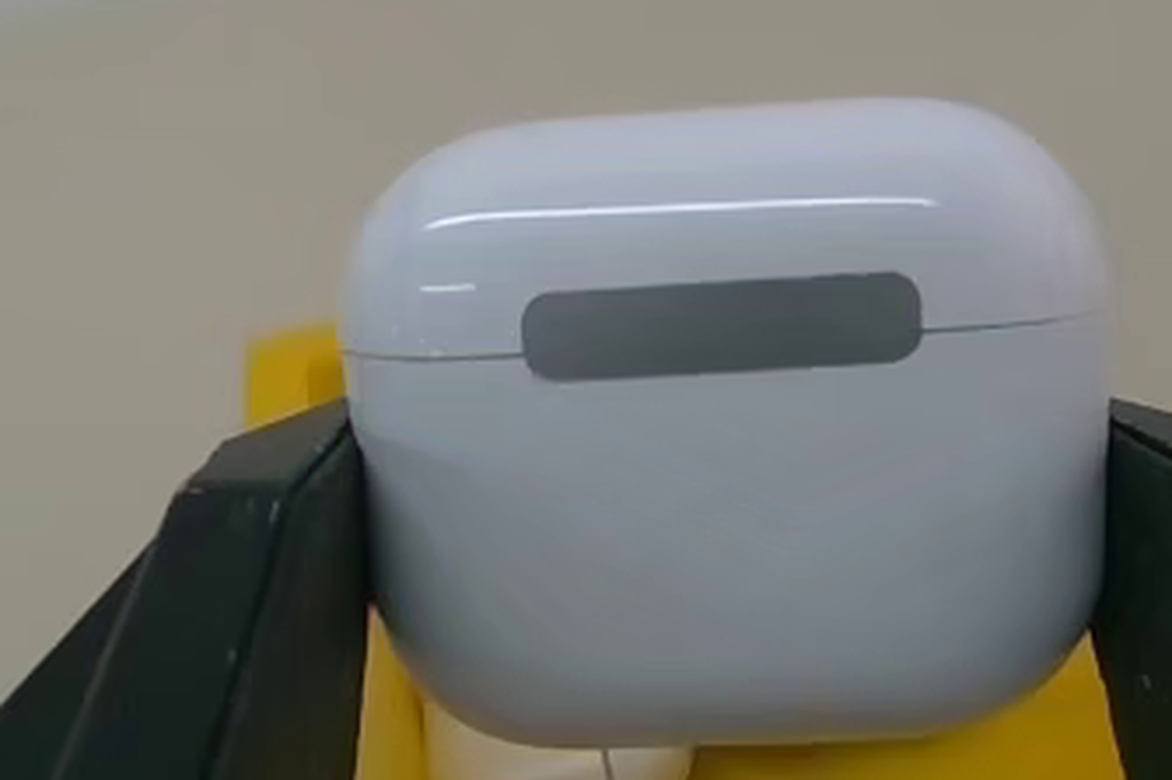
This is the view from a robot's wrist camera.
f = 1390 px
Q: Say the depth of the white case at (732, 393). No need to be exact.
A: 9 cm
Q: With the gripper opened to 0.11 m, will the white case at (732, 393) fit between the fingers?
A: Yes
